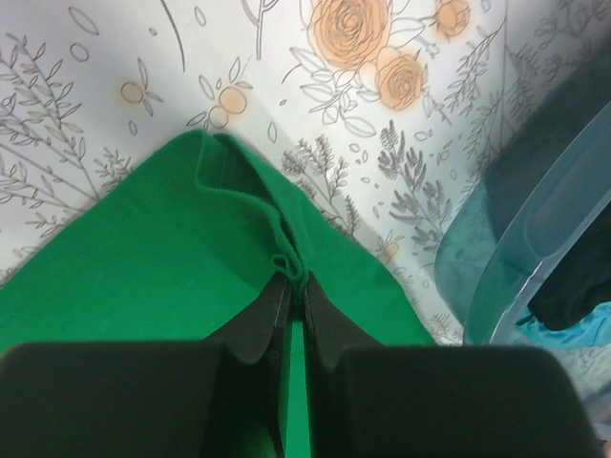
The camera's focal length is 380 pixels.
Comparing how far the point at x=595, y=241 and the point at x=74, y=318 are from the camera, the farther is the point at x=595, y=241.
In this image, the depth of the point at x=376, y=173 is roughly 21cm.
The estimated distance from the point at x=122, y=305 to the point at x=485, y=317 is 19cm.
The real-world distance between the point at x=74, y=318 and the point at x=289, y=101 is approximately 16cm.
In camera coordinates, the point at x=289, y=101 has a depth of 18cm.
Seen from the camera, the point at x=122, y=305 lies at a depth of 20cm.
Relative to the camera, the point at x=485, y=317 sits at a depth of 18cm.
